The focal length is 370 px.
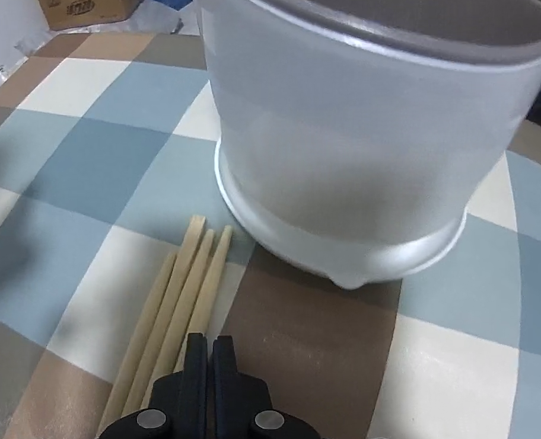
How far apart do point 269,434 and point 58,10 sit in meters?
1.134

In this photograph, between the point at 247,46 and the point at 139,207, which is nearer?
the point at 247,46

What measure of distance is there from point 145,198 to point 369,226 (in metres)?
0.104

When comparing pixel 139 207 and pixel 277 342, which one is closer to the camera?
pixel 277 342

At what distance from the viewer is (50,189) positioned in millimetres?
163

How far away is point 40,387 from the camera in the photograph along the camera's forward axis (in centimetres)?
11.0

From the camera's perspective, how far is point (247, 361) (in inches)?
4.86

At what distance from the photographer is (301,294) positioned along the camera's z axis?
139 mm

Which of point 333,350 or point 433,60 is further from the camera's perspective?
point 333,350

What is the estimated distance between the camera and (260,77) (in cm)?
7.6

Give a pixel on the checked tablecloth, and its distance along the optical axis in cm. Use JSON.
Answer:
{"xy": [94, 148], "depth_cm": 17.9}

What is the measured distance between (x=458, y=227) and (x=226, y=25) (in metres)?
0.117

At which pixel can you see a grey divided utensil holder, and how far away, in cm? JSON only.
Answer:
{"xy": [367, 89], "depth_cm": 6.5}

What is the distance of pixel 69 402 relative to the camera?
0.354 ft

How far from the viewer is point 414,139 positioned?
0.240 feet

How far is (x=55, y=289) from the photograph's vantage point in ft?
0.438

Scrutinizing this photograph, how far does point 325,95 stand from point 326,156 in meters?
0.018

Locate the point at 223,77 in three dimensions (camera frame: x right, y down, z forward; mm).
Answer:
(-11, -37, 89)

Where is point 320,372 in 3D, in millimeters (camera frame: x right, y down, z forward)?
(19, 54, 122)
